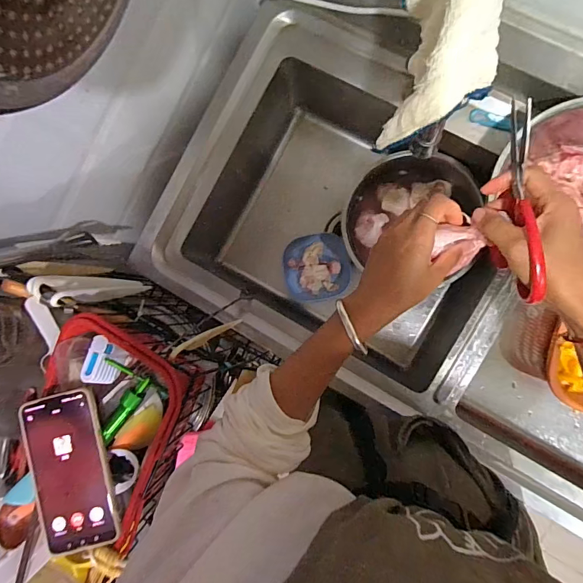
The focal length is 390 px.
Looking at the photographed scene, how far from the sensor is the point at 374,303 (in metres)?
0.368

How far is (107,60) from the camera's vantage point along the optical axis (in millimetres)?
542

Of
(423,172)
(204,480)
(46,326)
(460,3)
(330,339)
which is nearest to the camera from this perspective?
(460,3)

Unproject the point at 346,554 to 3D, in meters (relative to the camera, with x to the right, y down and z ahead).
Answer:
(0.037, 0.176, 0.263)

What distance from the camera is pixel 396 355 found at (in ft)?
2.798

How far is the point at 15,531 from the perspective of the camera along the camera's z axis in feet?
1.440

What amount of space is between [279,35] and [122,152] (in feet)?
1.129

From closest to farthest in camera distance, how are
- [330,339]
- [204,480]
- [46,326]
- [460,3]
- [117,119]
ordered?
[460,3] → [204,480] → [330,339] → [46,326] → [117,119]

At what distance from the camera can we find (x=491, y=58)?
329 mm

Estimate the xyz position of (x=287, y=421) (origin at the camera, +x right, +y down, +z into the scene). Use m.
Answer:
(-0.004, 0.128, 0.385)

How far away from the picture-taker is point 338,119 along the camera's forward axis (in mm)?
928

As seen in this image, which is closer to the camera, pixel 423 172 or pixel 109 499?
pixel 109 499

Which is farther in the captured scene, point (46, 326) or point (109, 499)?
point (46, 326)

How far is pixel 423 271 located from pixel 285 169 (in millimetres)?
580

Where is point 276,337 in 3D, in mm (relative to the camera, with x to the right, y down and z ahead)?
(-27, 83, 704)

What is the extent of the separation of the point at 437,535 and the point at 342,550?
0.279 feet

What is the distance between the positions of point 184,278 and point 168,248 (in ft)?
0.201

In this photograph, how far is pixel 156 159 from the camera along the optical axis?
775 millimetres

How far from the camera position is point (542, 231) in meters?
0.316

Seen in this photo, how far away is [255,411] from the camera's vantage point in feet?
1.242

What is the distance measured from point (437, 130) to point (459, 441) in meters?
0.401

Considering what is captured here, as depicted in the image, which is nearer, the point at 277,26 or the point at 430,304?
the point at 277,26

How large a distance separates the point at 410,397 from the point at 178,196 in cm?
54.1
